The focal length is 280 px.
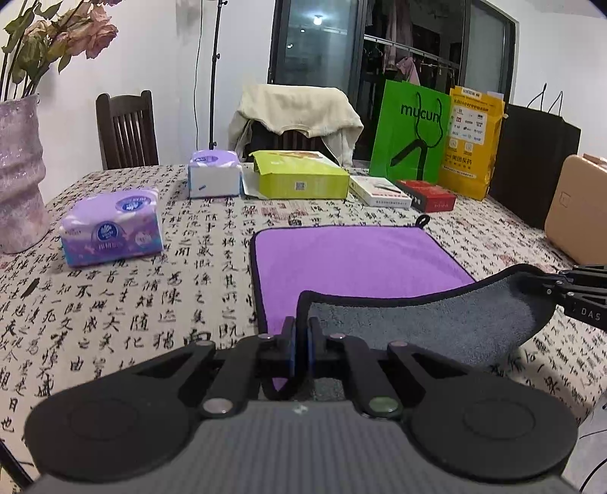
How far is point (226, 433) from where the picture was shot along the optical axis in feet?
0.159

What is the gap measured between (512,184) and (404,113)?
417 mm

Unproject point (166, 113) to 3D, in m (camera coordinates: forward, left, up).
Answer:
(1.277, 0.731, 0.754)

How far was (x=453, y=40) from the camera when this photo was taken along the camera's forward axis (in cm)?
255.9

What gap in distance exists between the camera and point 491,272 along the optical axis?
1.202 feet

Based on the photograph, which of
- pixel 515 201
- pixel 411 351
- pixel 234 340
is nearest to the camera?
pixel 411 351

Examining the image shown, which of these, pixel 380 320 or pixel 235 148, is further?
pixel 235 148

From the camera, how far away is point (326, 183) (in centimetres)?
52.5

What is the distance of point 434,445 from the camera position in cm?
4.2

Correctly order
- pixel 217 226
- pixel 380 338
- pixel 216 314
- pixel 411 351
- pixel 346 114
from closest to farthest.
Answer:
pixel 411 351 < pixel 380 338 < pixel 216 314 < pixel 217 226 < pixel 346 114

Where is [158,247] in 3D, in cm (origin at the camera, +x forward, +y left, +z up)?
(32.2, 17.9, 0.8)

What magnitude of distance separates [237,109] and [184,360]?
1386 mm

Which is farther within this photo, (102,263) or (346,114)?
(346,114)

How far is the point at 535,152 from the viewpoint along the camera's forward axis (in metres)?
0.553

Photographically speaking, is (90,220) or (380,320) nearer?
(380,320)

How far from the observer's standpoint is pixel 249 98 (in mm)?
1240

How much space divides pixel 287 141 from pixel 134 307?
132.0 cm

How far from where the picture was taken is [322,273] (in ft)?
1.059

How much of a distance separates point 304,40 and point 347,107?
0.910 m

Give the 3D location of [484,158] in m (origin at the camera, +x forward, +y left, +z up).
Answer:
(0.641, -0.512, 0.266)

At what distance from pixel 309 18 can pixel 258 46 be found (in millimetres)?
490

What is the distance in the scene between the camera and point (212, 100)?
1506 mm

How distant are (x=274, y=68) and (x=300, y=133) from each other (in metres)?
0.791
